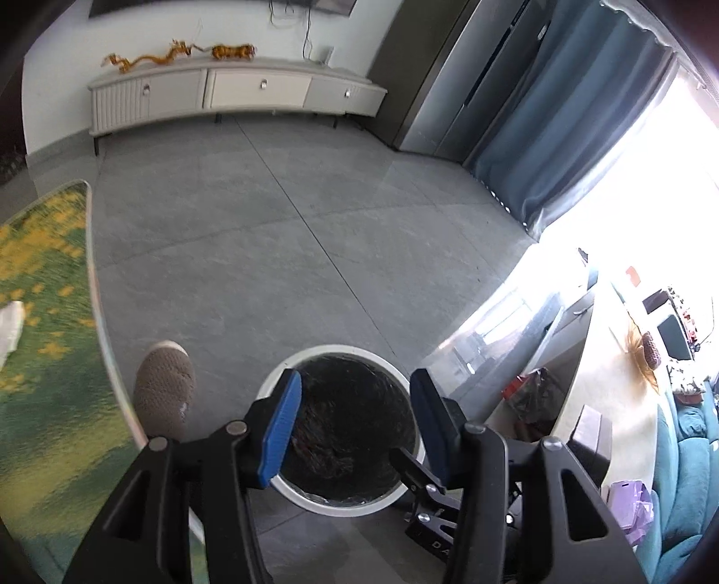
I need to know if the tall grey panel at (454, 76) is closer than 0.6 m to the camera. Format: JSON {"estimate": false}
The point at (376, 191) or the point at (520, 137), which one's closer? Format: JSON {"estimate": "point at (376, 191)"}
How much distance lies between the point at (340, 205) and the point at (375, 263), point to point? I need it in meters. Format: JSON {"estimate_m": 0.31}
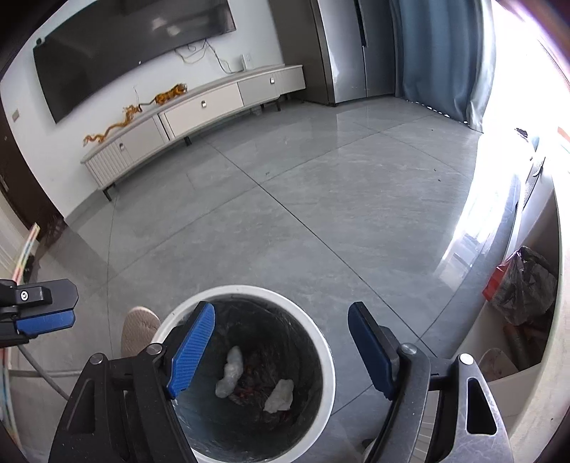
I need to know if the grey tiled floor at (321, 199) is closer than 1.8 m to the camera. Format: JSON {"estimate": true}
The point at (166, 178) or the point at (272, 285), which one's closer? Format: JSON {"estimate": "point at (272, 285)"}
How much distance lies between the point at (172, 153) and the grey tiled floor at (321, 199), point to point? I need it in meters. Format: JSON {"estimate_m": 1.30}
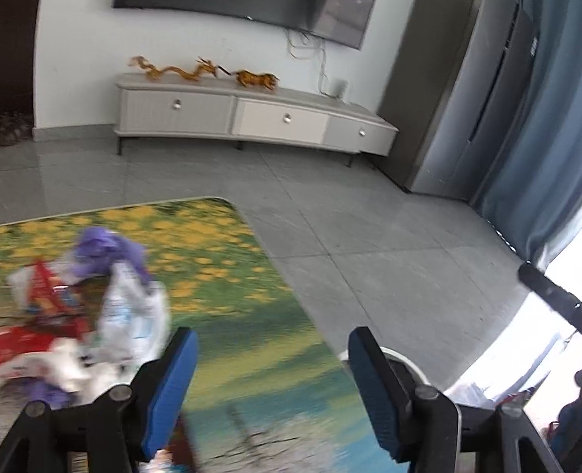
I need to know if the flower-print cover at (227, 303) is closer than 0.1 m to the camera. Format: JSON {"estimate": false}
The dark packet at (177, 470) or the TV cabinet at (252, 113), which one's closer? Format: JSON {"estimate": "dark packet"}
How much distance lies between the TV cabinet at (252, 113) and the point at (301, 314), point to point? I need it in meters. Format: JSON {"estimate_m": 1.50}
